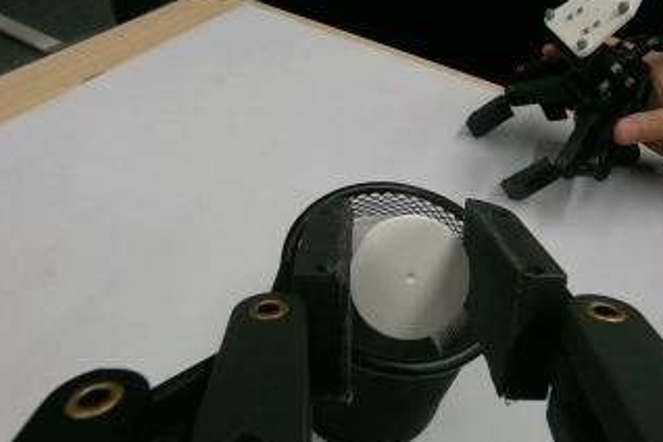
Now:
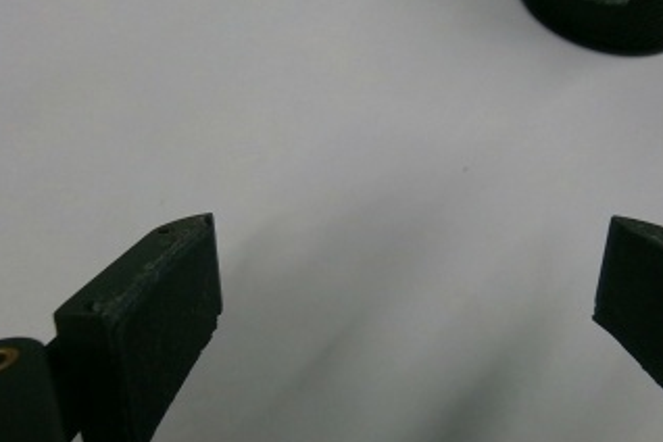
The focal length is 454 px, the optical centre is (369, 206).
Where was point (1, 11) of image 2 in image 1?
out of view
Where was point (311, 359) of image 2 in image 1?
out of view
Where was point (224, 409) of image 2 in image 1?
out of view
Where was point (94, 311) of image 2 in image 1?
on the gripper
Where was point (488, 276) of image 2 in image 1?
out of view
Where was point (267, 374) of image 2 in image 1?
out of view
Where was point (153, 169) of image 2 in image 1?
out of view
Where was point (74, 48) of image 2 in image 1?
out of view
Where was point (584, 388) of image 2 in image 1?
out of view
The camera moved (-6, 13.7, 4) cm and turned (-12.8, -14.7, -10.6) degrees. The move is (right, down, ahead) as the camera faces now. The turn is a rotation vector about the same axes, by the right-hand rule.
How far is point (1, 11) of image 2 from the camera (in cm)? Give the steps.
In image 1: out of view, so can't triangulate
Estimated depth ≈ 20.3 cm
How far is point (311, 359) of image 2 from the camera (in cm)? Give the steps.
In image 1: out of view, so can't triangulate
Estimated depth ≈ 13.1 cm
